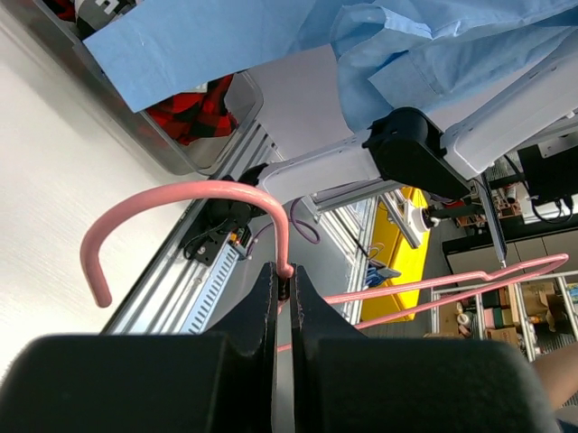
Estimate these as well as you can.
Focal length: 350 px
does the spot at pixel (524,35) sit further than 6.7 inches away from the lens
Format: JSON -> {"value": true}
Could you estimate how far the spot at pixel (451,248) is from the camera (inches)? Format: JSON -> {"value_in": 176.9}
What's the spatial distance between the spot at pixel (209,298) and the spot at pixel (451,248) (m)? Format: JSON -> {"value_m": 4.861}
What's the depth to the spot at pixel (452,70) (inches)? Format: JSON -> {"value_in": 15.5}
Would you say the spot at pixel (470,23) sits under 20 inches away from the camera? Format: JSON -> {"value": true}
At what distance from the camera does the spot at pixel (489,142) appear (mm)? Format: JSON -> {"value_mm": 409}
